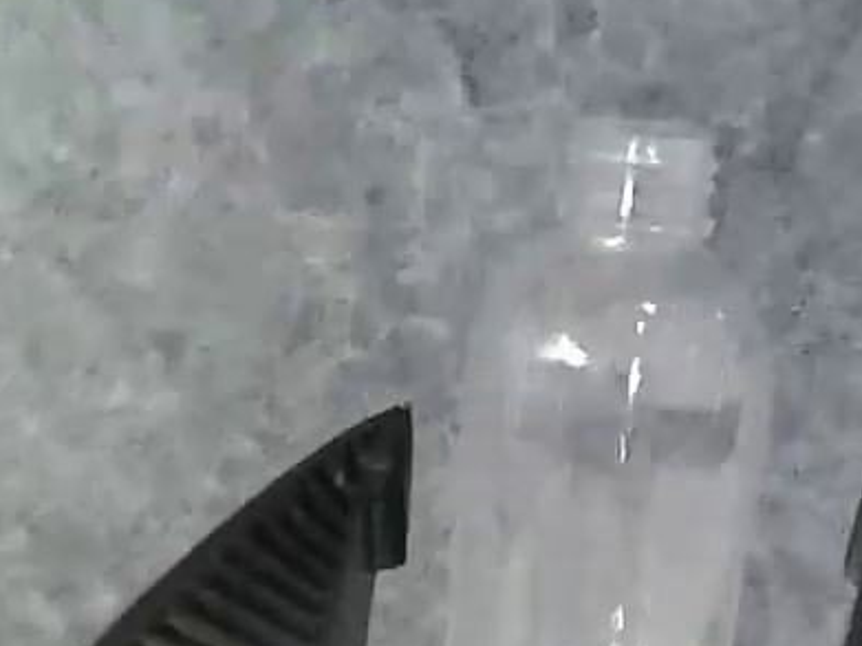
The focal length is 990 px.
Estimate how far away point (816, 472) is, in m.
0.169
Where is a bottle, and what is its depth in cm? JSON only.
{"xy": [613, 420], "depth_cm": 15.4}
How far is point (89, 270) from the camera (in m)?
0.144
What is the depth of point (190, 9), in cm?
13.6
